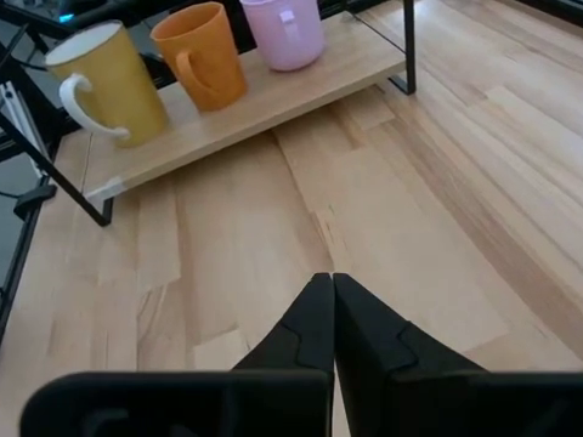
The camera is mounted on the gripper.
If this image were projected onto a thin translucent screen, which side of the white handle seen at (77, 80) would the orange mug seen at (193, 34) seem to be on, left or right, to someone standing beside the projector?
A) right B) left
A
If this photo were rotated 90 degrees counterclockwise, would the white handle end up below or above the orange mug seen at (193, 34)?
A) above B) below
B
